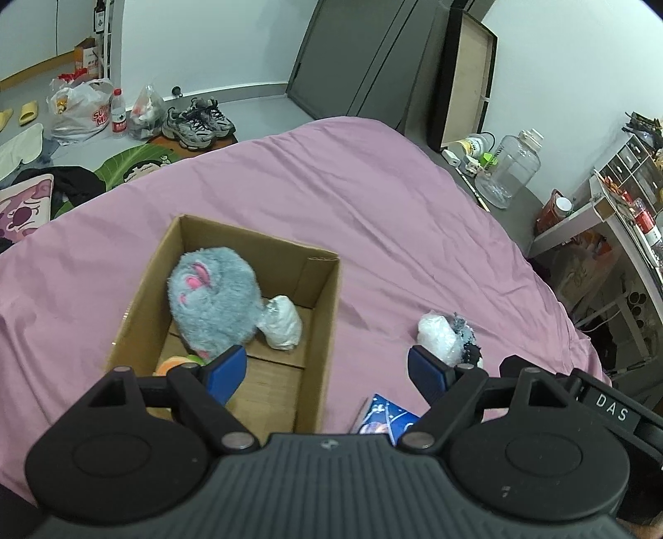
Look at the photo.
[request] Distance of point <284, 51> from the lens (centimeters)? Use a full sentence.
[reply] Point <284, 51> has a depth from the camera of 120.5 cm.
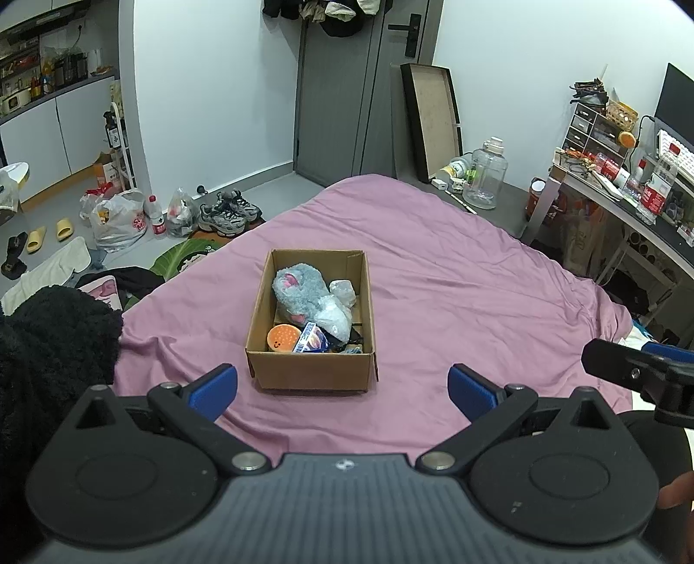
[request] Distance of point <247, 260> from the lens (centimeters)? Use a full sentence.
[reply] Point <247, 260> has a depth from the camera of 58.8 cm.
